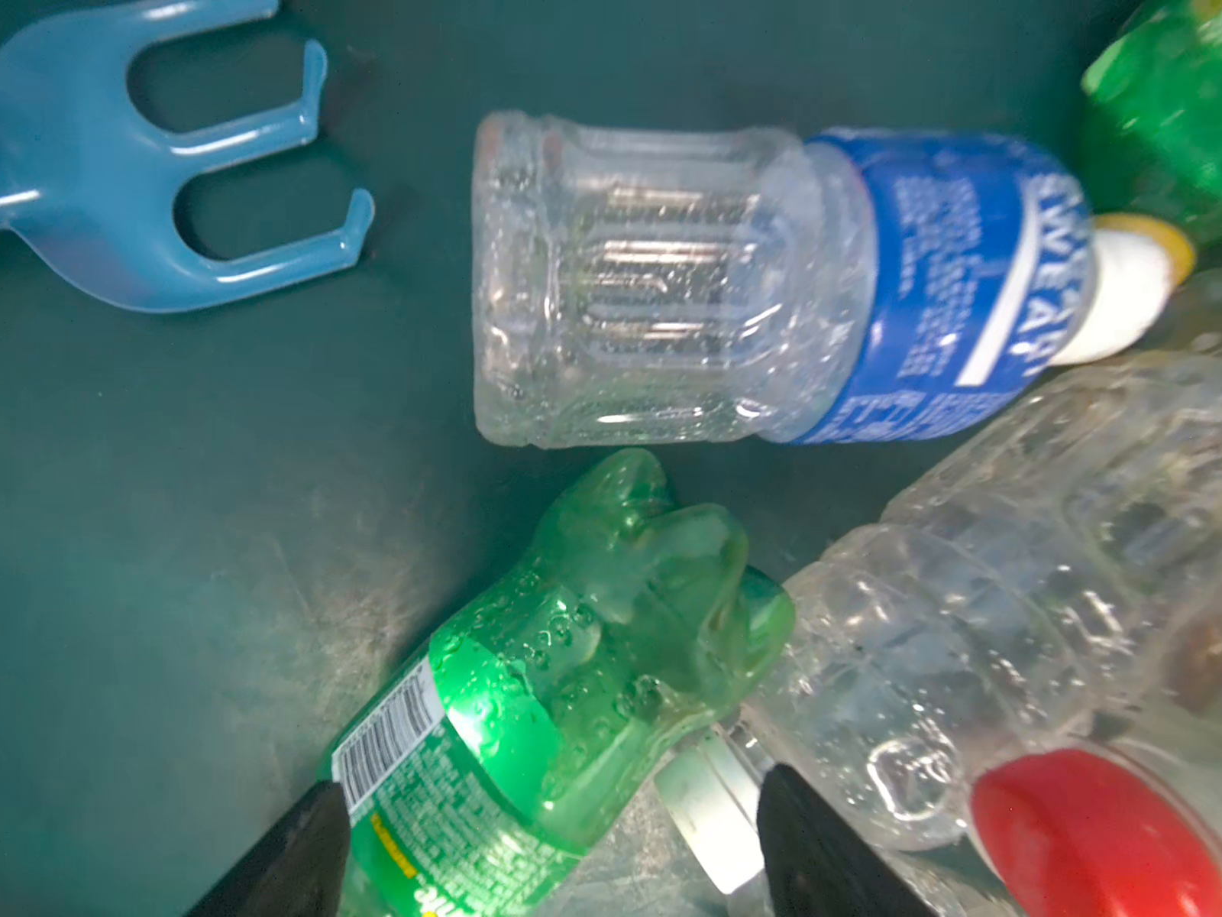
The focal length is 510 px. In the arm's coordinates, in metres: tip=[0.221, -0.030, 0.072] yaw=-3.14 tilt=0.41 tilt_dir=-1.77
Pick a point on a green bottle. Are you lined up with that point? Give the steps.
Green bottle: pixel (489, 766)
Where the gripper would land: (534, 782)
Gap right in the picture ≈ -0.008 m
Gap up in the picture ≈ 0.003 m
Picture right, in the arm's axes = (cos(yaw), sin(yaw)) = (cos(-3.14), sin(-3.14)) = (-1.000, -0.002)
Picture up, in the arm's axes = (-sin(yaw), cos(yaw)) = (0.002, -1.000)
Move = gap right · picture right + gap up · picture up = -0.008 · (-1.000, -0.002) + 0.003 · (0.002, -1.000) = (0.008, -0.003) m
New position = tip + move = (0.221, -0.030) + (0.008, -0.003) = (0.229, -0.033) m
Distance to move = √(0.008² + (-0.003)²) = 0.009 m
Lined up (within 0.02 m)? 0.009 < 0.02, so yes
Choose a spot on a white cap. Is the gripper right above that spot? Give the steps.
White cap: pixel (1131, 259)
Where the gripper would land: (534, 782)
Gap right in the picture ≈ 0.137 m
Gap up in the picture ≈ 0.102 m
Picture right, in the arm's axes = (cos(yaw), sin(yaw)) = (cos(-3.14), sin(-3.14)) = (-1.000, -0.002)
Picture up, in the arm's axes = (-sin(yaw), cos(yaw)) = (0.002, -1.000)
Move = gap right · picture right + gap up · picture up = 0.137 · (-1.000, -0.002) + 0.102 · (0.002, -1.000) = (-0.137, -0.102) m
New position = tip + move = (0.221, -0.030) + (-0.137, -0.102) = (0.084, -0.132) m
Distance to move = √((-0.137)² + (-0.102)²) = 0.171 m
Lined up (within 0.02 m)? 0.171 ≥ 0.02, so no
